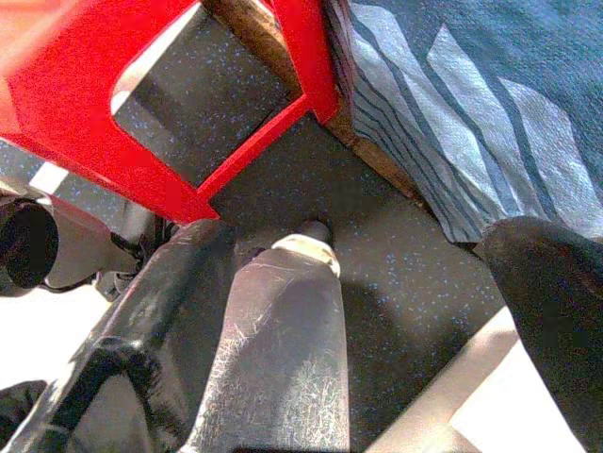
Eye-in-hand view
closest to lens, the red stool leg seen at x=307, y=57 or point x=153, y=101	red stool leg seen at x=307, y=57
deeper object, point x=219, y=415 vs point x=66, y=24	point x=66, y=24
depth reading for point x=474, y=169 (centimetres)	34.6
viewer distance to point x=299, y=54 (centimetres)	42.7
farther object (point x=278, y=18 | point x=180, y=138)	point x=180, y=138
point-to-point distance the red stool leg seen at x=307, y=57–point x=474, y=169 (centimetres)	23.0
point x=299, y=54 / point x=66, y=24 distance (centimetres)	25.6
